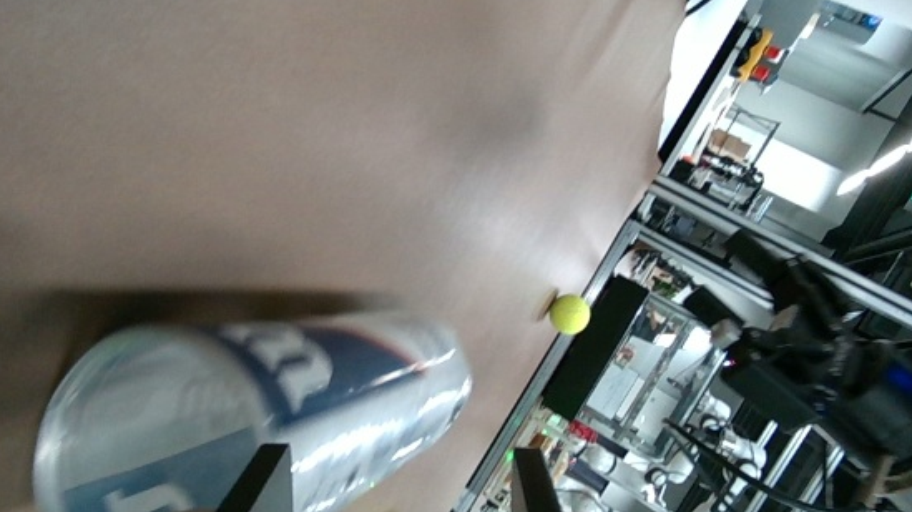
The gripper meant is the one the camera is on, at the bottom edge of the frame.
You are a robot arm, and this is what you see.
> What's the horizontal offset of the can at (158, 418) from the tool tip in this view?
Left 2.5 inches.
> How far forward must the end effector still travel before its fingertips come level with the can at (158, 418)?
0.2 inches.
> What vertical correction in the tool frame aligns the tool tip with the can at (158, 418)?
Up 0.8 inches.
